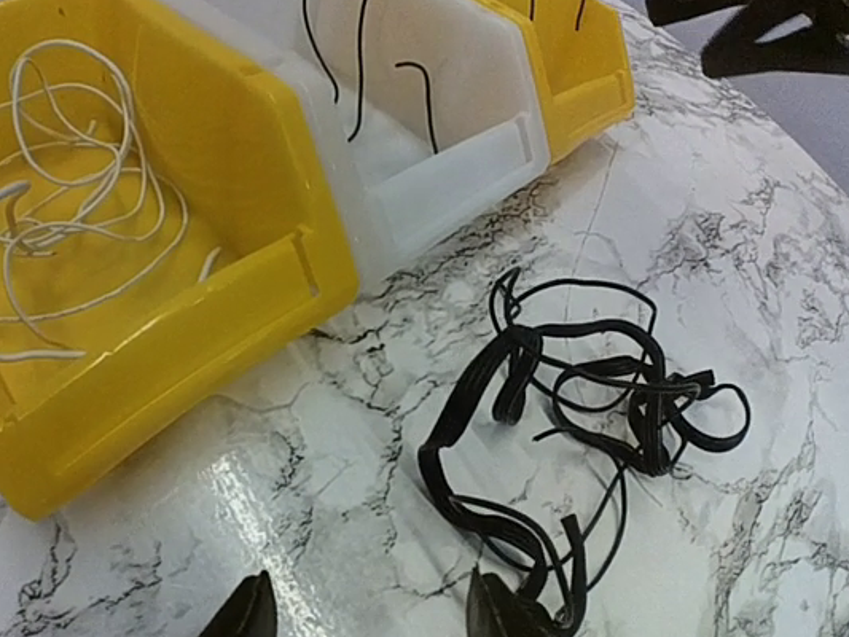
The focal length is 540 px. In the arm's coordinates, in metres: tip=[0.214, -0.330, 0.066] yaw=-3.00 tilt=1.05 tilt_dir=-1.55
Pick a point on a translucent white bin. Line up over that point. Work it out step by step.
Translucent white bin: at (405, 198)
Where the gripper would land: (333, 616)
Gap right in the picture ≈ 0.016 m
Gap up in the picture ≈ 0.125 m
Picture right, in the arm's axes = (cos(yaw), sin(yaw)) = (cos(-3.00), sin(-3.00)) = (-0.990, -0.141)
Picture up, in the arm's axes = (-sin(yaw), cos(yaw)) = (0.141, -0.990)
Move = gap right × picture right + gap up × picture up = 0.016 × (-0.990, -0.141) + 0.125 × (0.141, -0.990) = (0.002, -0.126) m
Goal = tip + move = (0.214, -0.330) + (0.002, -0.126) = (0.216, -0.456) m
Distance to move = √(0.002² + (-0.126)²) = 0.126 m
Lined up before moving (within 0.02 m)? 0.126 ≥ 0.02, so no
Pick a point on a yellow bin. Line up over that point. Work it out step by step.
Yellow bin: at (46, 425)
Where the gripper would land: (333, 616)
Gap right in the picture ≈ -0.076 m
Gap up in the picture ≈ 0.035 m
Picture right, in the arm's axes = (cos(yaw), sin(yaw)) = (cos(-3.00), sin(-3.00)) = (-0.990, -0.141)
Picture up, in the arm's axes = (-sin(yaw), cos(yaw)) = (0.141, -0.990)
Move = gap right × picture right + gap up × picture up = -0.076 × (-0.990, -0.141) + 0.035 × (0.141, -0.990) = (0.080, -0.024) m
Goal = tip + move = (0.214, -0.330) + (0.080, -0.024) = (0.294, -0.354) m
Distance to move = √(0.080² + (-0.024)²) = 0.084 m
Lined up before moving (within 0.02 m)? 0.084 ≥ 0.02, so no
